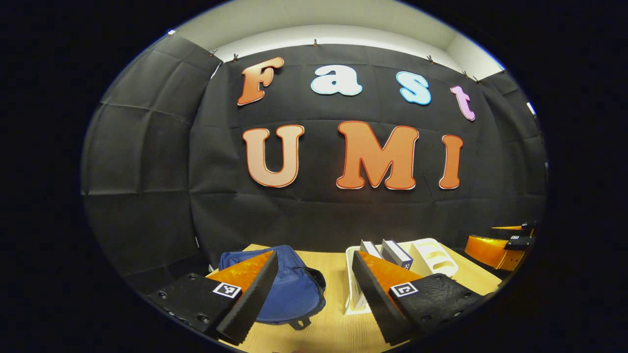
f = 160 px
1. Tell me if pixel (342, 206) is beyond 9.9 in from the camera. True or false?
True.
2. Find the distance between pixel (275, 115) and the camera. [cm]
53.6 cm.
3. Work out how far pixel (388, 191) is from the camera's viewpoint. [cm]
53.2 cm.
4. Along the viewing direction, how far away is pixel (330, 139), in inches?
20.9 in.
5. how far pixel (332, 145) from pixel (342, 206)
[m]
0.247 m.
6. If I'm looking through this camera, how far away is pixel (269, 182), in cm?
57.2 cm.
